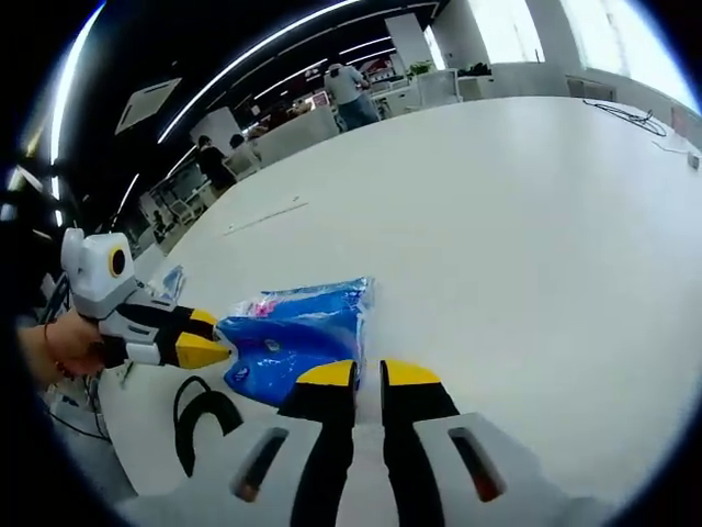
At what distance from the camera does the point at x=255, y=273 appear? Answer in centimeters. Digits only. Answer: 28.3
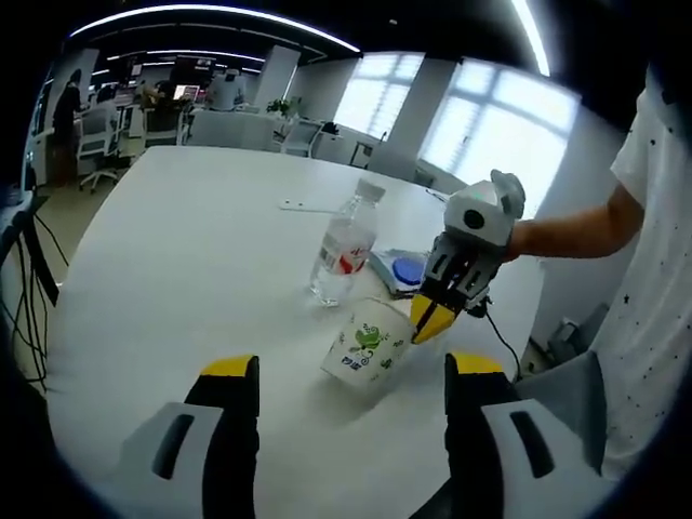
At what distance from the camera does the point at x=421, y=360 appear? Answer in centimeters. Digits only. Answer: 28.6
